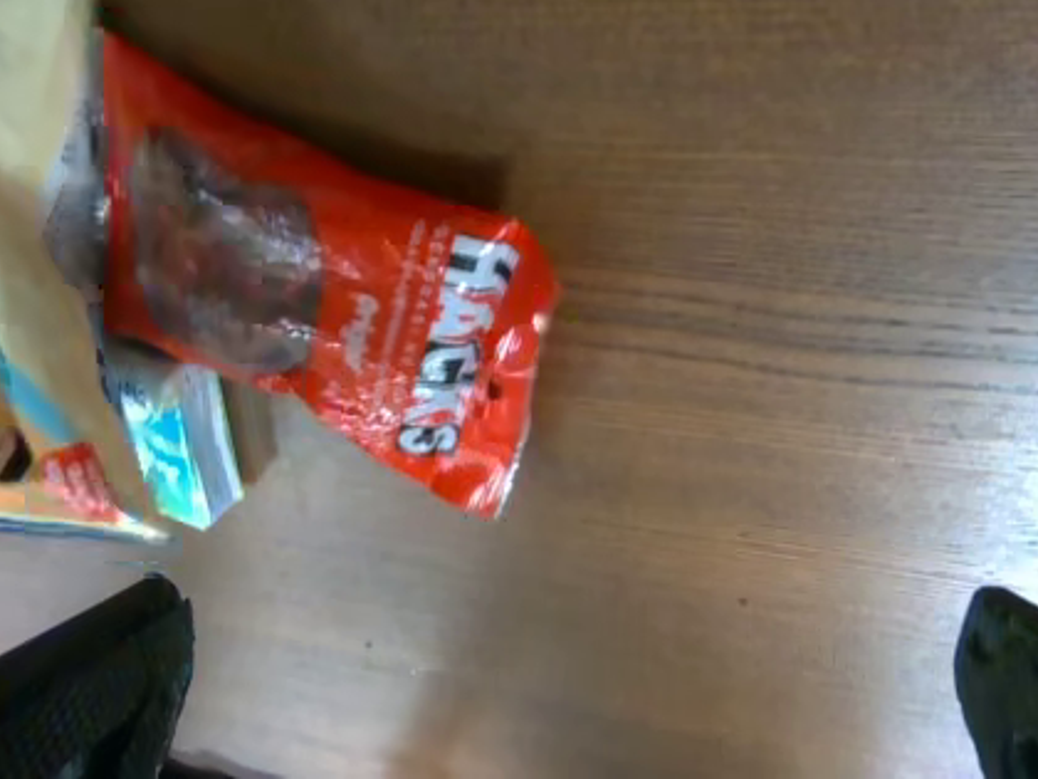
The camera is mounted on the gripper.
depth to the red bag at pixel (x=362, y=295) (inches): 9.4
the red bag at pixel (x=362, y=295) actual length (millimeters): 142
